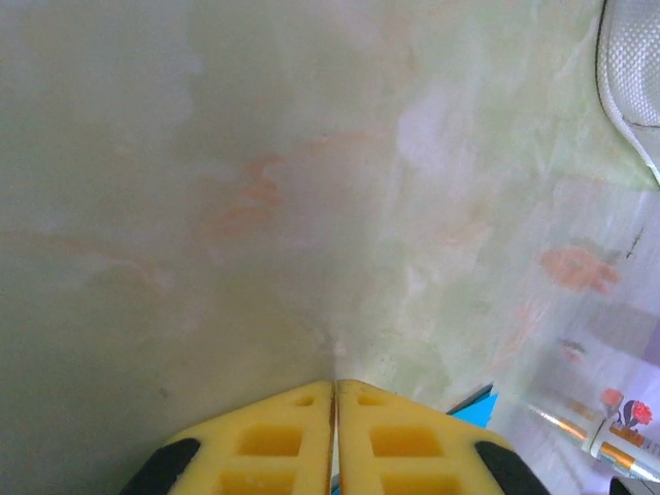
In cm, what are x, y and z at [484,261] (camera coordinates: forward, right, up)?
(12.6, 4.8, -0.4)

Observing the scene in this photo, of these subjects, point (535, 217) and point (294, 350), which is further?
point (535, 217)

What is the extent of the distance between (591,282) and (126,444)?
0.24 m

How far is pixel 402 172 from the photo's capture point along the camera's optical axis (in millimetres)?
87

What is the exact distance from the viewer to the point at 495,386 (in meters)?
0.17

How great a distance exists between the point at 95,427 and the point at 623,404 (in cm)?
75.0

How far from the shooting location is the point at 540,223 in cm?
14.8

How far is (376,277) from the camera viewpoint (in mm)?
92

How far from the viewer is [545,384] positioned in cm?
23.2

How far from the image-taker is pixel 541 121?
0.12 meters

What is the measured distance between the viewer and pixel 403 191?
0.291 feet

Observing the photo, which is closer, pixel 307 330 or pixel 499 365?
pixel 307 330

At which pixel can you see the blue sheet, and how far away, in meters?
(480, 405), 0.163 meters

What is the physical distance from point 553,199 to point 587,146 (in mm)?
28

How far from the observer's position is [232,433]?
67mm

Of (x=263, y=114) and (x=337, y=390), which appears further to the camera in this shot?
(x=337, y=390)

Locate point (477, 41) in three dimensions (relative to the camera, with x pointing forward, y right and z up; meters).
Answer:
(0.090, 0.033, 0.046)
